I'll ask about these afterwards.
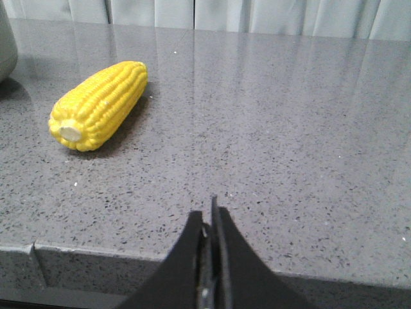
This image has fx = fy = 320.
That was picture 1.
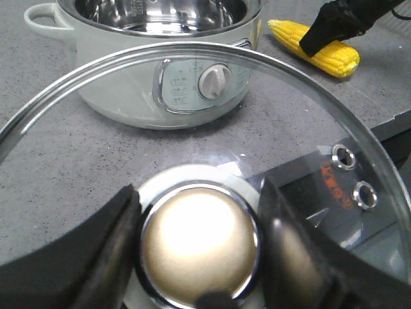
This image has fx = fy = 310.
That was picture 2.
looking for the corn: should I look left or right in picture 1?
left
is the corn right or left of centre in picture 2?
right
